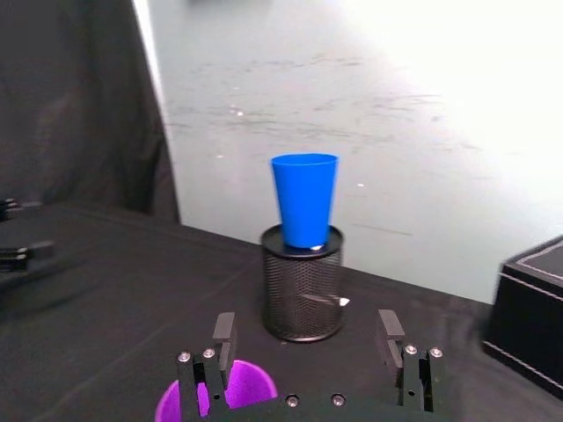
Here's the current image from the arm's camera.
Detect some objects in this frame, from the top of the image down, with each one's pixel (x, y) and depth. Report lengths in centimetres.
- blue plastic cup: [304, 183]; 30.3 cm
- black mesh pen holder: [303, 287]; 32.5 cm
- black box: [523, 331]; 28.8 cm
- purple cup: [248, 383]; 21.3 cm

